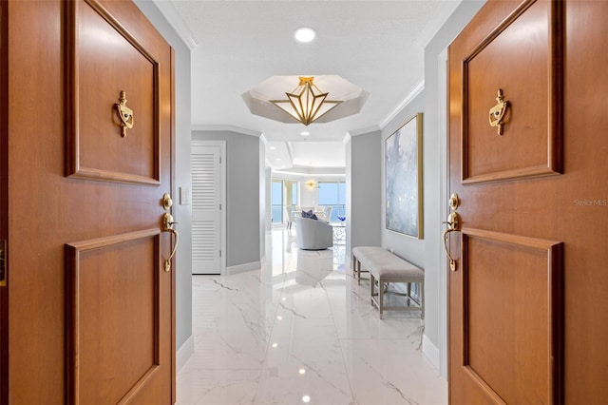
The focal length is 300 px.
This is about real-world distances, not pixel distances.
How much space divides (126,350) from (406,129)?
10.9 feet

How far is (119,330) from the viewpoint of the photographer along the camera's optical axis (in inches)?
40.8

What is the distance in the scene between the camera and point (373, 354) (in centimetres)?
224

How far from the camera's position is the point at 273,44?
2234 mm

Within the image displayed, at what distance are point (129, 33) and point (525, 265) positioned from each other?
59.6 inches

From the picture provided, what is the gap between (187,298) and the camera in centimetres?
223

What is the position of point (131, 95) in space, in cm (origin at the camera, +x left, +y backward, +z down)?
(62, -109, -39)

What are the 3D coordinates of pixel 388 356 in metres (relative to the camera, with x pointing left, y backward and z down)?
(-0.62, -2.21, 1.13)

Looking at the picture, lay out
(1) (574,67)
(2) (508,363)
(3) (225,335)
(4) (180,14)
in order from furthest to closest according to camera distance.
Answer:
(3) (225,335)
(4) (180,14)
(2) (508,363)
(1) (574,67)

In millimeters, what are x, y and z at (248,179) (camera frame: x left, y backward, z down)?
(914, -4949, -383)

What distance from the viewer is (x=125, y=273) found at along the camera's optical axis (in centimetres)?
107

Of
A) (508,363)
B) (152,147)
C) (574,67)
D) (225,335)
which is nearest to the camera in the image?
(574,67)

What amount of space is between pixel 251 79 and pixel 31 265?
8.31 ft

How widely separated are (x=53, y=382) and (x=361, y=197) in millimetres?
4478

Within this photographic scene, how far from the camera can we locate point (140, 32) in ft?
3.70

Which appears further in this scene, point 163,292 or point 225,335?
point 225,335

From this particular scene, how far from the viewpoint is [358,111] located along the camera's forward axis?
399 cm

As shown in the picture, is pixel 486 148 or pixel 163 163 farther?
pixel 163 163

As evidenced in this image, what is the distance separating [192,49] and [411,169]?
249 centimetres

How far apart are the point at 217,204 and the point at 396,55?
3.36 meters

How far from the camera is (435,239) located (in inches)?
81.1

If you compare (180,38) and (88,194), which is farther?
(180,38)

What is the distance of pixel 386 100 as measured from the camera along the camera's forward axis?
3.51 meters
